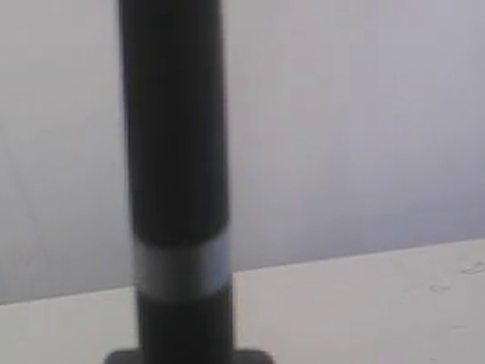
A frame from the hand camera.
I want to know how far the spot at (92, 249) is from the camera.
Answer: 61.1 cm
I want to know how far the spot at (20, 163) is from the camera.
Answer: 57.9 cm
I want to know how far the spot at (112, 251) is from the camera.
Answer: 61.2 cm
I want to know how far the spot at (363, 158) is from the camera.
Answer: 58.5 cm
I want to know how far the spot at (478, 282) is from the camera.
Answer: 51.1 cm
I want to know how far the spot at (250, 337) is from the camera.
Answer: 49.1 cm
